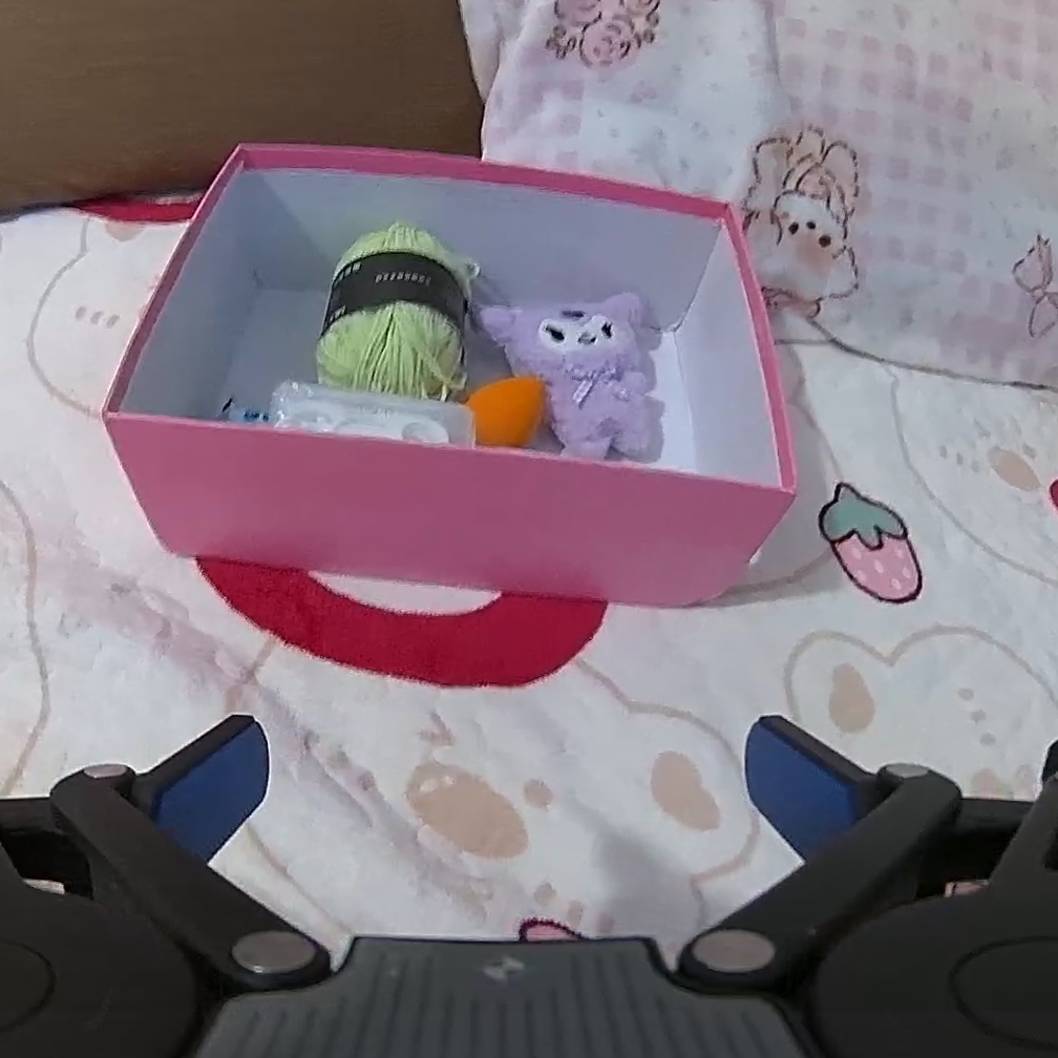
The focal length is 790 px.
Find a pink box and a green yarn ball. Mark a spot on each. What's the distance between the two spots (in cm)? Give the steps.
Pink box: pixel (446, 512), depth ≈ 32.9 cm
Green yarn ball: pixel (395, 321), depth ≈ 37.8 cm
Difference in the image plane ≈ 10.2 cm
Depth difference = 37.8 − 32.9 = 4.9 cm
Total distance = √(difference in the image plane² + depth difference²) = √(10.2² + 4.9²) = 11.3 cm
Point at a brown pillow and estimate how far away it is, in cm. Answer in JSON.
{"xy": [144, 41], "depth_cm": 42.5}
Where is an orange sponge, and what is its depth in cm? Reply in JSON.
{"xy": [502, 409], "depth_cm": 39.9}
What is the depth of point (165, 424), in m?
0.28
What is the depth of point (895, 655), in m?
0.38
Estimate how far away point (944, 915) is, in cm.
5.8
